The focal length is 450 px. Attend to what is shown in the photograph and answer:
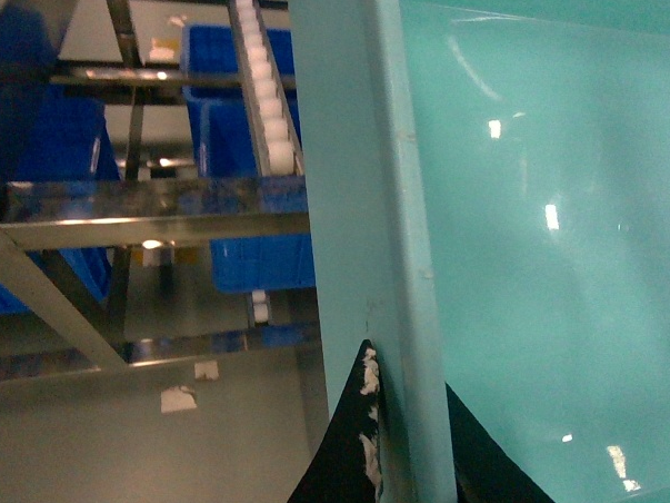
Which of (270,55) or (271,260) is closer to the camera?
(270,55)

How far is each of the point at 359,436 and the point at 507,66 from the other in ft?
0.606

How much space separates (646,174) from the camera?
0.213 metres

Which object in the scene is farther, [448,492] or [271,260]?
[271,260]

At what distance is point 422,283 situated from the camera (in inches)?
2.69

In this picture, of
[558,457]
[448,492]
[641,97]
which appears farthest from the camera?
[641,97]

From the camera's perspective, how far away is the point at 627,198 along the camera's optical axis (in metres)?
0.207

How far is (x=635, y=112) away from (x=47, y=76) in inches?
22.22

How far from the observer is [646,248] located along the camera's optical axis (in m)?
0.207

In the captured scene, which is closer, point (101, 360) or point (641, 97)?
point (641, 97)

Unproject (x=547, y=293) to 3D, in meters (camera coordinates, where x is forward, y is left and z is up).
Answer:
(0.186, -0.090, -0.018)

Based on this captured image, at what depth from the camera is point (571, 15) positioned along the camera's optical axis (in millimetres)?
205

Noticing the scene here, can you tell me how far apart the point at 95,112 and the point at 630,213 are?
2.521 feet

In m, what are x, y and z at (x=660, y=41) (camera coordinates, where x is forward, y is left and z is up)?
(0.232, -0.172, 0.111)

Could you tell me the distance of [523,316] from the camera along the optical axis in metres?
0.181

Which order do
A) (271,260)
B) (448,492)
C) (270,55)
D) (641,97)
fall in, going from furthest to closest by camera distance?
(271,260) → (270,55) → (641,97) → (448,492)

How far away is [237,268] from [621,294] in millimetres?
559

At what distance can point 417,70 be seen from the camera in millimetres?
183

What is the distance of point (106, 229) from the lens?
0.325 m

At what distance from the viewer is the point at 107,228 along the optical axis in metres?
0.324

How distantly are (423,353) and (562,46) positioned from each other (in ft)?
0.662

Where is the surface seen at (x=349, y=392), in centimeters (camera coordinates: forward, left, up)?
(7.2, -0.2, -2.3)

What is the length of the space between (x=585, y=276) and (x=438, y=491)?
16.2 centimetres
